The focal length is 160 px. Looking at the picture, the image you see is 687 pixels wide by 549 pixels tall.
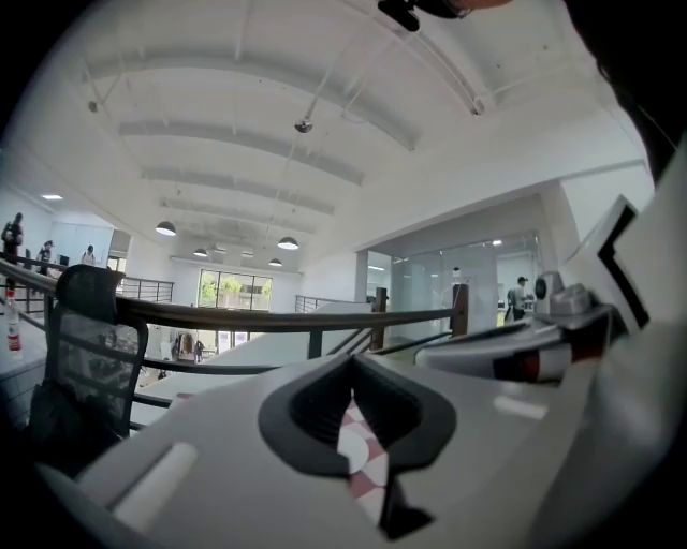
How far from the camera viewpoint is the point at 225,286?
14.807ft

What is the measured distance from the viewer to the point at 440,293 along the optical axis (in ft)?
12.013

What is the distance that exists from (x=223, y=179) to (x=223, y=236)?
7.631ft

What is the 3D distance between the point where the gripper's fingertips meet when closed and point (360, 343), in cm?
260.1

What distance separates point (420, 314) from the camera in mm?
1077

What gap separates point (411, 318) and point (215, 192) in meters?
4.930

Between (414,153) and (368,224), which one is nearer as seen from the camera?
(414,153)

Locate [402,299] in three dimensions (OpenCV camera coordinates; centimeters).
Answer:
(159.8, 72.6, 459.0)

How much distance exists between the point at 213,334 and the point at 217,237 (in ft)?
10.813

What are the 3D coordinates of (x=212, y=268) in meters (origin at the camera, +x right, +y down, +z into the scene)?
(-4.530, -0.217, 4.501)

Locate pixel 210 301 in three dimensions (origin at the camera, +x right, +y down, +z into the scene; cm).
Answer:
(-452.9, 89.2, 441.5)

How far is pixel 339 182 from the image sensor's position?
3393 millimetres

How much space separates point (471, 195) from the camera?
1425 mm

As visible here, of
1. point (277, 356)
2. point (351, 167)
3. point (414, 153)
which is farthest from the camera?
point (351, 167)

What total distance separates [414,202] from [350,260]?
2105 mm

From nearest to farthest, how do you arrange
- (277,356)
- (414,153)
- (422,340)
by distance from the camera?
1. (422,340)
2. (277,356)
3. (414,153)

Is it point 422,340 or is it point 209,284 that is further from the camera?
point 209,284

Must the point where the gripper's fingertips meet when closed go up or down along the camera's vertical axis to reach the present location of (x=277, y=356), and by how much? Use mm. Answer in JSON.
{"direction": "down", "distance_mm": 914}

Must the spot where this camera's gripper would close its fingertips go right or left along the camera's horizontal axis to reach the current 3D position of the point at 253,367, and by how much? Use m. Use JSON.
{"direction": "left", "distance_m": 0.383}

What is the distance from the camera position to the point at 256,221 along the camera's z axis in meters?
4.236

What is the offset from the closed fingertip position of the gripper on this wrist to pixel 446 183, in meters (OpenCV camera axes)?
(1.232, -1.206, 1.591)

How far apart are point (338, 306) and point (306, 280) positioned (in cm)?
359.7

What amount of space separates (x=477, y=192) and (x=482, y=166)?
32.9 centimetres

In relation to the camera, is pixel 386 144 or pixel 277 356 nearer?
pixel 277 356

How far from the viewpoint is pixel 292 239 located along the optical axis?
145.86 inches

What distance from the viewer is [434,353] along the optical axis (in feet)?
0.323

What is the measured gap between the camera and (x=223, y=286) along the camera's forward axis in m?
4.485
